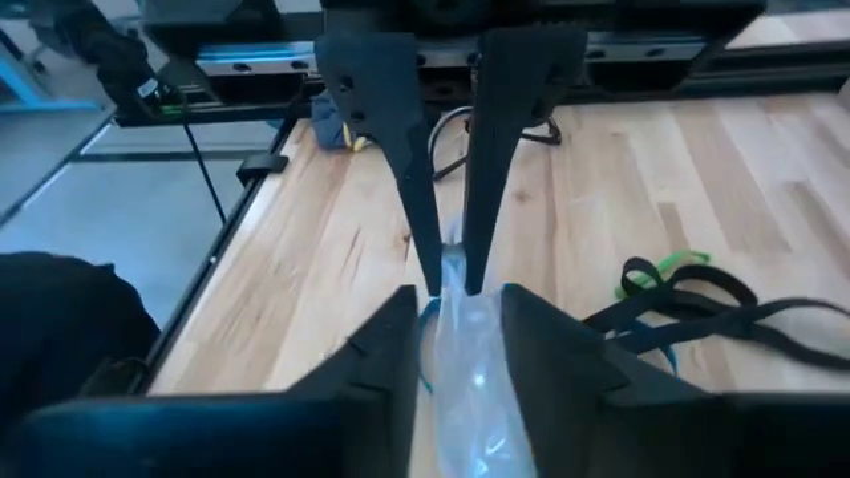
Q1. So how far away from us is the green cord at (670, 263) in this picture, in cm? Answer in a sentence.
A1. I'd estimate 33.2 centimetres.

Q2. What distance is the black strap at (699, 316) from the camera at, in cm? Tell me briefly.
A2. 30.4 centimetres, roughly.

